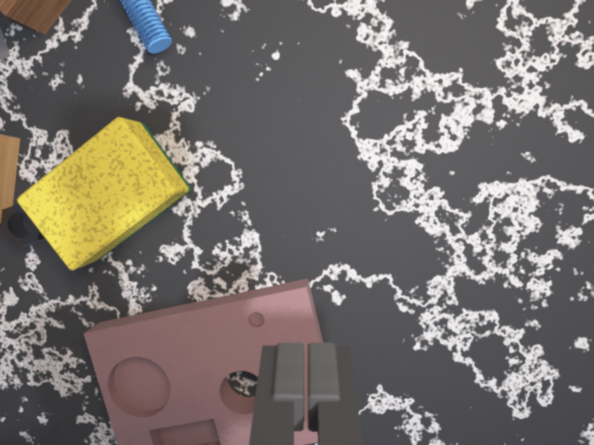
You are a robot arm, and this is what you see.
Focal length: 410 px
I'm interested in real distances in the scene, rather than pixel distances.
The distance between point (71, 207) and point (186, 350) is 14 cm.
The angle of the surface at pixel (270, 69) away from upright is 90 deg.
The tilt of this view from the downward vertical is 9 deg.
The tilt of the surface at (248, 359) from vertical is 90 deg.
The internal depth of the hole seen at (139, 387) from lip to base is 1 cm.
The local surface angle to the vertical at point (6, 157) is 0 deg.
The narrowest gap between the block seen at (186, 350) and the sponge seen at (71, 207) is 5 cm.
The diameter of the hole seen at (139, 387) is 5 cm.
